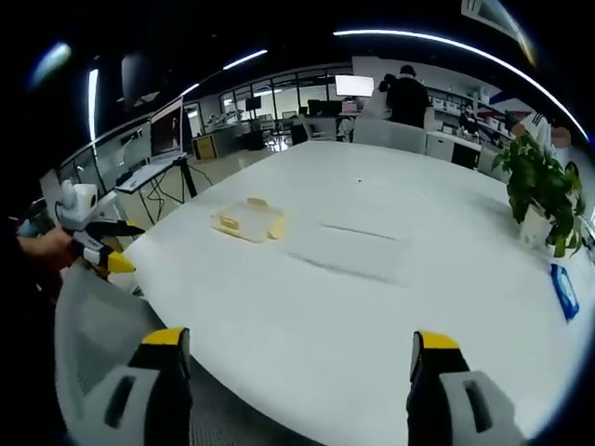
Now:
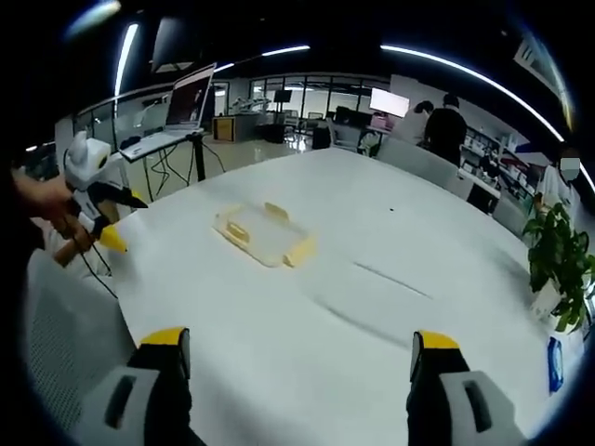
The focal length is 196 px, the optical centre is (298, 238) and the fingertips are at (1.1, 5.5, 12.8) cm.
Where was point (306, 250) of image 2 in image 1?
[285, 224]
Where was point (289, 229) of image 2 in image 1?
[269, 213]
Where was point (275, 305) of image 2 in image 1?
[265, 266]
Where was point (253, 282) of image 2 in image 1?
[246, 255]
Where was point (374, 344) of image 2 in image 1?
[355, 282]
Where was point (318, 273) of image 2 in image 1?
[296, 239]
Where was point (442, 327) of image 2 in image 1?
[423, 268]
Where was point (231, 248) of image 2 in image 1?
[226, 237]
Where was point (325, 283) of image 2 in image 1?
[303, 245]
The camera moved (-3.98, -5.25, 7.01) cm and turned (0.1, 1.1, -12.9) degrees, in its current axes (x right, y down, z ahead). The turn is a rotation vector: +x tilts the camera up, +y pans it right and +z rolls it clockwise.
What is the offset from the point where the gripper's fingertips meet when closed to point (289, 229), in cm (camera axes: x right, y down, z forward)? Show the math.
In image 1: (269, 213)
Lens distortion: small
Without the rotation = (269, 213) rotated by (-0.1, -1.1, 12.9) degrees = (271, 207)
Shift in y = 207 − 229 = -22 px
Pixels from centre = 207 − 238 = -31 px
Depth = (focal length × move down − pixels from centre × move ahead) ÷ shift = (196 × (-5.25) − (-31) × 7.01) ÷ (-22) = (-1029 − (-217.31)) ÷ (-22) = -811.69 ÷ (-22) = 36.9 cm
Right of the camera = (x − centre x) × depth ÷ focal length = (289 − 298) × 36.9 ÷ 196 = -1.7 cm
Down from the camera = (y − centre y) × depth ÷ focal length = (229 − 238) × 36.9 ÷ 196 = -1.7 cm
Offset = (right, down, depth) − fingertips = (-1.7, -1.7, 36.9) − (1.1, 5.5, 12.8) = (-2.8, -7.2, 24.1) cm
Between the fingers? no
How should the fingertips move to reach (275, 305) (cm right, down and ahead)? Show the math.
In image 1: (265, 266)
Lens distortion: small
Without the rotation = (265, 266) rotated by (-0.1, -1.1, 12.9) degrees = (256, 258)
Shift in y = 258 − 305 = -47 px
Pixels from centre = 258 − 238 = 20 px
Depth = (focal length × move down − pixels from centre × move ahead) ÷ shift = (196 × (-5.25) − 20 × 7.01) ÷ (-47) = (-1029 − 140.2) ÷ (-47) = -1169.2 ÷ (-47) = 24.9 cm
Right of the camera ≈ -3.0 cm
Down from the camera ≈ 8.9 cm
Offset = (right, down, depth) − fingertips = (-3.0, 8.9, 24.9) − (1.1, 5.5, 12.8) = (-4.1, 3.4, 12.1) cm
Between the fingers? no
